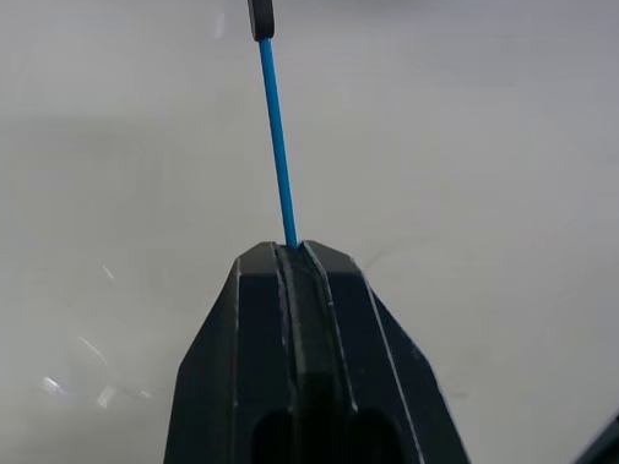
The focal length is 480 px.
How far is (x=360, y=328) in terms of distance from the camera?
2.60 inches

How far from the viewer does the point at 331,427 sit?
62mm

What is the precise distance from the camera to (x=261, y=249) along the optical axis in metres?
0.084

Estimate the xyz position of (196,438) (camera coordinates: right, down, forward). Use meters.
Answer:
(-0.014, 0.025, 0.057)

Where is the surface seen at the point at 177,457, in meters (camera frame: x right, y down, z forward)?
(-0.016, 0.027, 0.056)

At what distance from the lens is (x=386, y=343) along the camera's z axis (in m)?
0.066

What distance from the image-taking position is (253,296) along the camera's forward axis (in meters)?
0.069

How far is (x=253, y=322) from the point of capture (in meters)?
0.065

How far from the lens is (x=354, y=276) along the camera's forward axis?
0.243ft

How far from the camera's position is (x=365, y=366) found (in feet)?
0.203

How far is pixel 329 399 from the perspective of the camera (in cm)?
6.2
